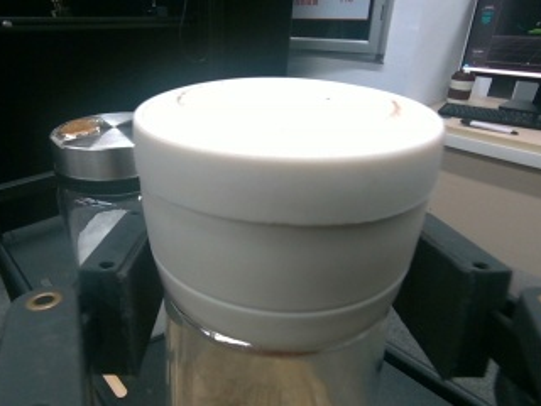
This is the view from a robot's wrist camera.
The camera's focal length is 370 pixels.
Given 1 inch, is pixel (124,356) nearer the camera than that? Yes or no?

no

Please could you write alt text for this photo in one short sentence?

A white-lidded clear container sits between dark gripper jaws, with a silver-lidded container behind it and a desk in the background.

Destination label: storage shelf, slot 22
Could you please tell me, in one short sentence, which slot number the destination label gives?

The label gives slot 22.

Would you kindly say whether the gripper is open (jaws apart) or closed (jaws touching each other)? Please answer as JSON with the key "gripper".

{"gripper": "open"}

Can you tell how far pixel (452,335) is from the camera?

I'd estimate 3.1 inches.

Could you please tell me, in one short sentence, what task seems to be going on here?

The gripper seems to be grasping, or getting ready to grasp, a clear container with a white lid.

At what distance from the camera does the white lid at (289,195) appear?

Somewhere near 2.1 inches.

